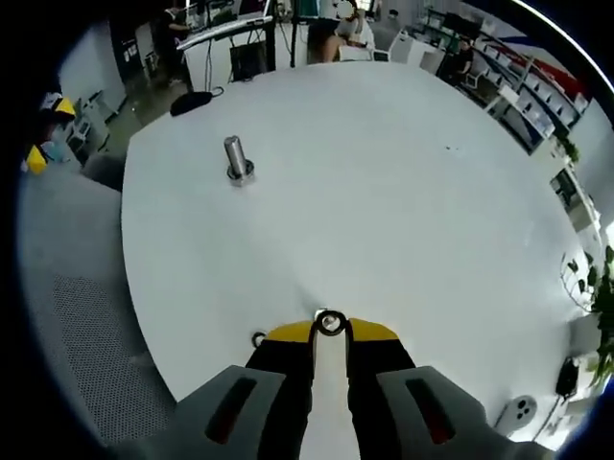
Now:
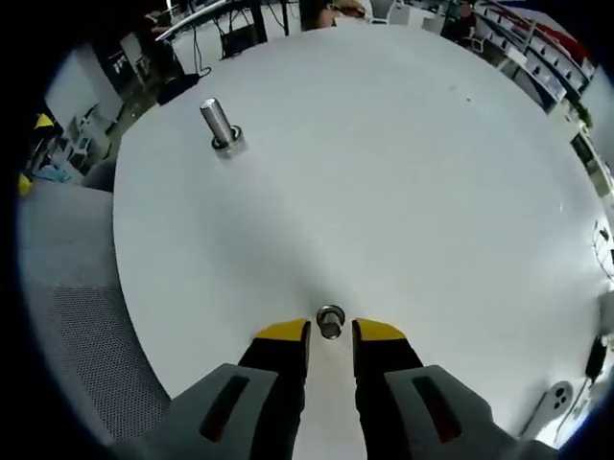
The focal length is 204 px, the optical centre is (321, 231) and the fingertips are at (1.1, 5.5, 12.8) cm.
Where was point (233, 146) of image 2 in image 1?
[246, 178]
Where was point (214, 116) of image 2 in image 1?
[235, 152]
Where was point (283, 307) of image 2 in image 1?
[281, 309]
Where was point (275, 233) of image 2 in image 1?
[279, 252]
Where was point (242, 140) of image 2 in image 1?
[253, 173]
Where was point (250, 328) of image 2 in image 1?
[250, 328]
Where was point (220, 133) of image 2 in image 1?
[236, 166]
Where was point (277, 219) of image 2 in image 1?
[281, 242]
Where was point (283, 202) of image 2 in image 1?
[285, 230]
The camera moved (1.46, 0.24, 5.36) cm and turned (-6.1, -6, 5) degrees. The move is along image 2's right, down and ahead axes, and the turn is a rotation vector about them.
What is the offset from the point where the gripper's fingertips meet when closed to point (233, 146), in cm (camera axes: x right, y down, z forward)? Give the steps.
Match in image 1: (246, 178)
Lens distortion: too large to triangulate
Estimated depth: about 17.7 cm
Right of the camera: about -8.8 cm
Down from the camera: about -8.5 cm
Offset = (right, down, depth) - fingertips = (-8.8, -8.5, 17.7) - (1.1, 5.5, 12.8) = (-9.9, -14.0, 4.9) cm
Between the fingers? no
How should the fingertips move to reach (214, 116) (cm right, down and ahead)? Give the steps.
Match in image 1: (235, 152)
Lens distortion: too large to triangulate
Estimated depth: about 14.2 cm
Right of the camera: about -9.6 cm
Down from the camera: about -10.3 cm
Offset = (right, down, depth) - fingertips = (-9.6, -10.3, 14.2) - (1.1, 5.5, 12.8) = (-10.7, -15.8, 1.4) cm
Between the fingers? no
